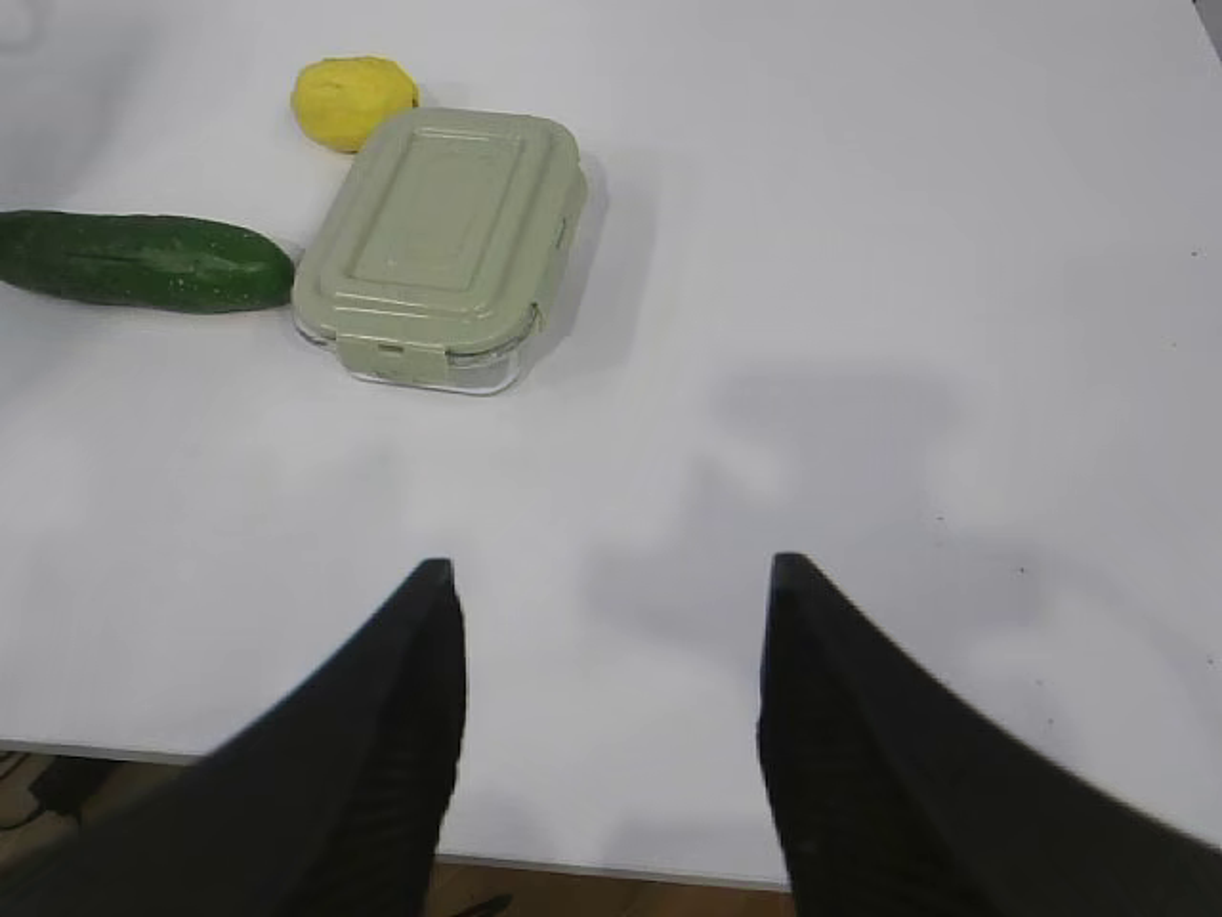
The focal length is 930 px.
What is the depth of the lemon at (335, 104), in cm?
50.3
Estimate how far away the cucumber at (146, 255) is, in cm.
43.9
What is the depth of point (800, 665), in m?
0.097
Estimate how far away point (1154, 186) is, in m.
0.487
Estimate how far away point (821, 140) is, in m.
0.514
